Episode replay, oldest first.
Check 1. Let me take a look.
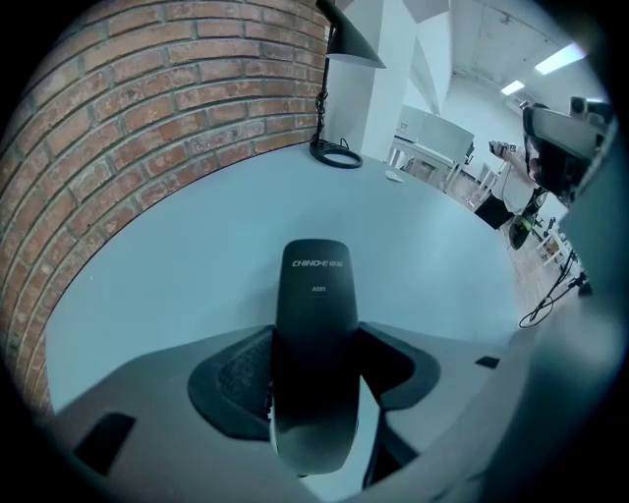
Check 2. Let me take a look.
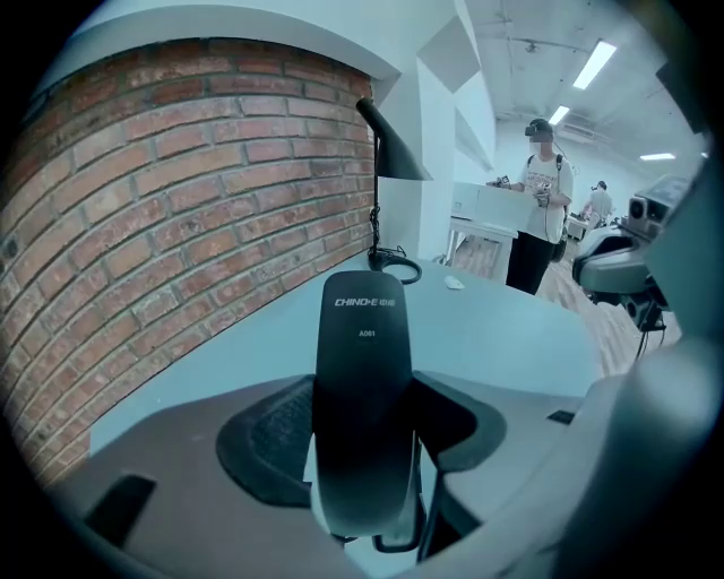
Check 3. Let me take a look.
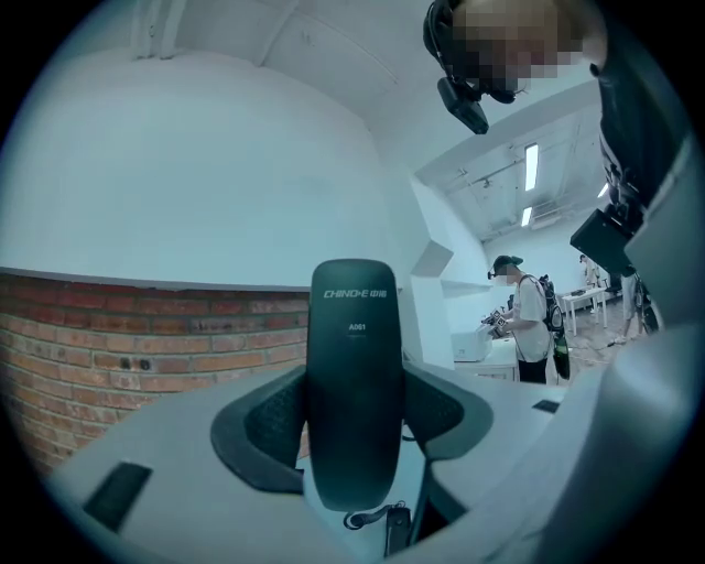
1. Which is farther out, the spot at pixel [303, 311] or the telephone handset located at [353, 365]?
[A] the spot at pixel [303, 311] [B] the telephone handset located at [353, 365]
A
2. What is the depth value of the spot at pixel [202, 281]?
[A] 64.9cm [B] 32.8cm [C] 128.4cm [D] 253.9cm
B
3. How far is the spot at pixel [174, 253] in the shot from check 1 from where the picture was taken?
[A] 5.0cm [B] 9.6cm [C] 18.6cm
C
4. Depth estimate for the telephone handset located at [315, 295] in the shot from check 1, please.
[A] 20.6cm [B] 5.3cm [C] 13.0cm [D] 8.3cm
D
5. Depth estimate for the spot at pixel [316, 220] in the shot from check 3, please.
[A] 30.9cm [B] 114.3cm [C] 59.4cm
C
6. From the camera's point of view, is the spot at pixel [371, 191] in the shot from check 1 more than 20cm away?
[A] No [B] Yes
B
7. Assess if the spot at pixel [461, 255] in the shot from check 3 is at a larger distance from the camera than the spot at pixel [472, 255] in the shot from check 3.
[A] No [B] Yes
A
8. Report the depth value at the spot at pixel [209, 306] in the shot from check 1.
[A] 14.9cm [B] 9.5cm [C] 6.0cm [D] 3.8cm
A
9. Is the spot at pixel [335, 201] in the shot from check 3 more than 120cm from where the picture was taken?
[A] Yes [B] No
B
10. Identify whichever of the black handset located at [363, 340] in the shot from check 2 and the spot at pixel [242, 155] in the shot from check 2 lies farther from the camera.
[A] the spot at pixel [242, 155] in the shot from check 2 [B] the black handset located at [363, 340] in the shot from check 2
A
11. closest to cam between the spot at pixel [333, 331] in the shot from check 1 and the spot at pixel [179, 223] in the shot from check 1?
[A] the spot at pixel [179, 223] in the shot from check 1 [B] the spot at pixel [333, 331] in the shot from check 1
B
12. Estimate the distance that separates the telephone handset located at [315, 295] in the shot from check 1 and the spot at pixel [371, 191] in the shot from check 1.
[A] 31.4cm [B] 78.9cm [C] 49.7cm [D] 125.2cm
A
